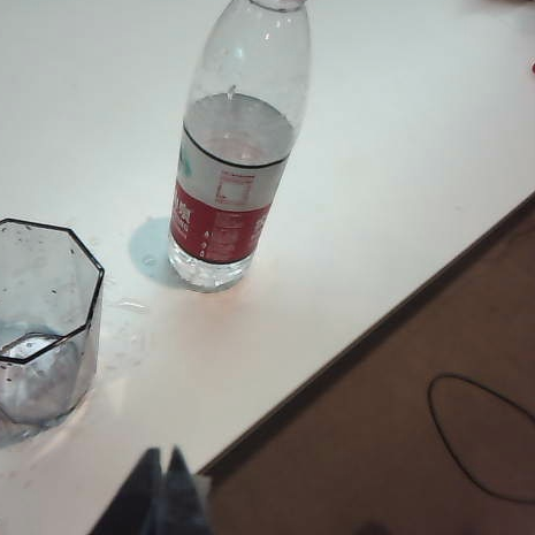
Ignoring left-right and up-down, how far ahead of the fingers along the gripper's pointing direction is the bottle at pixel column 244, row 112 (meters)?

approx. 0.208 meters

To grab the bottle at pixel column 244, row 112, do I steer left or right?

right

